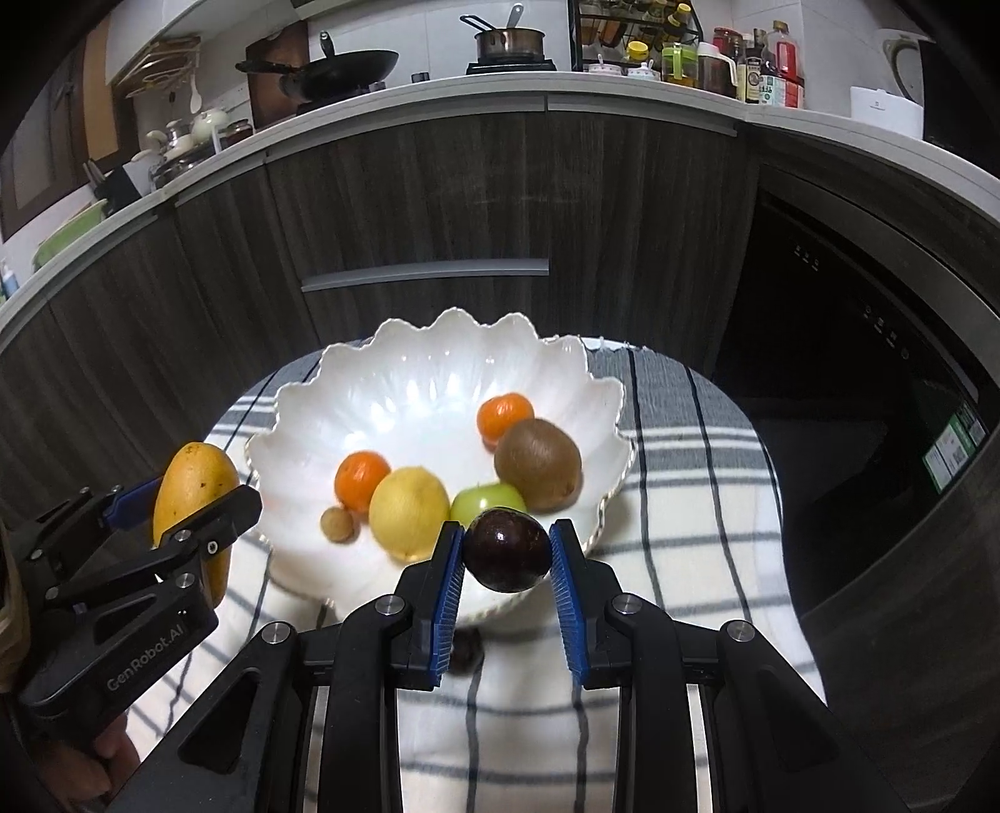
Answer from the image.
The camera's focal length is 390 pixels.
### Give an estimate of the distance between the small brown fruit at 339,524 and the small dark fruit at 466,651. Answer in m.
About 0.125 m apart.

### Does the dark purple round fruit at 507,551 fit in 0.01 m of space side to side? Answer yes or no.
no

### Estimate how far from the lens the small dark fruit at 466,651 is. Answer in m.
Depth: 0.195 m.

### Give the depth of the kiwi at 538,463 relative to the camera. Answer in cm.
Maybe 24.3 cm.

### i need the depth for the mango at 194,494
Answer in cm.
Roughly 12.0 cm from the viewpoint.

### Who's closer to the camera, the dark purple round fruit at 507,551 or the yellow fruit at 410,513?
It looks like the dark purple round fruit is nearer.

